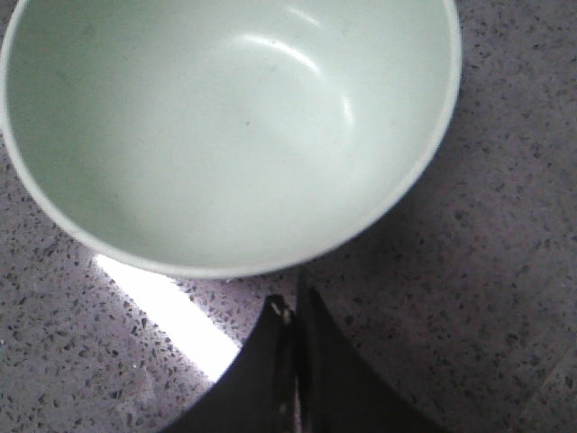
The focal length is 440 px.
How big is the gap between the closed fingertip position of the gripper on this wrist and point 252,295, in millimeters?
44

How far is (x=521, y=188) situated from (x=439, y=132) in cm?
7.4

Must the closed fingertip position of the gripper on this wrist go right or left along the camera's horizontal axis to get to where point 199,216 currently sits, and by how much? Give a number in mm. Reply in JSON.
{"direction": "left", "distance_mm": 34}

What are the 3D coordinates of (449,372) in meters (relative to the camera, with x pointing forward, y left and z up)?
(0.147, -0.052, -0.055)

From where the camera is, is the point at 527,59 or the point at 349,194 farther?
the point at 527,59

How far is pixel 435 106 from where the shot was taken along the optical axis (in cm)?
11.8

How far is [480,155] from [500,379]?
79 millimetres

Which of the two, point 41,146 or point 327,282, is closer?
point 41,146

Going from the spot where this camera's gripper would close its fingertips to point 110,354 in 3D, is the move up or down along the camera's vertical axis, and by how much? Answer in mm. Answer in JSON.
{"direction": "down", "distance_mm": 20}

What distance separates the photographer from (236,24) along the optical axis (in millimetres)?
182

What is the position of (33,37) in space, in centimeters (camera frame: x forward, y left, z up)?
(13.6, 7.9, 5.2)

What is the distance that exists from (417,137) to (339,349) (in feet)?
0.22

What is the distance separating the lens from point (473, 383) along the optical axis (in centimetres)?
14.6

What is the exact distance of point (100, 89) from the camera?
0.16m

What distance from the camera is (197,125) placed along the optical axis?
0.575 feet

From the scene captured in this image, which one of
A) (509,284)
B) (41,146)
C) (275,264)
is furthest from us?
(509,284)

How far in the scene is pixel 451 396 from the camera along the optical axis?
0.477 ft

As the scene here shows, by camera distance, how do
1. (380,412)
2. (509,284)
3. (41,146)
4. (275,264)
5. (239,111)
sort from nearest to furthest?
(380,412), (275,264), (41,146), (509,284), (239,111)

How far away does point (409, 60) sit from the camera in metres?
0.14

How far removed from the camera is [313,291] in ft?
0.38

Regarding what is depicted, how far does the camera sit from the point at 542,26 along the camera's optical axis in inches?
7.11

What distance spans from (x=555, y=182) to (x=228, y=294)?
126 mm

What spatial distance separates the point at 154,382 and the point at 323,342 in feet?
0.30

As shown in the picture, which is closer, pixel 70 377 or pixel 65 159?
pixel 65 159

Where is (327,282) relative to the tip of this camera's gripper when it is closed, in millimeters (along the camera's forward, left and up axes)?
(41, -12, 5)

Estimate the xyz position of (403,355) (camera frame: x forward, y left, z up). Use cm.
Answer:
(15.0, -3.8, -5.0)

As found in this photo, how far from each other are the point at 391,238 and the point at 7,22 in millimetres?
196
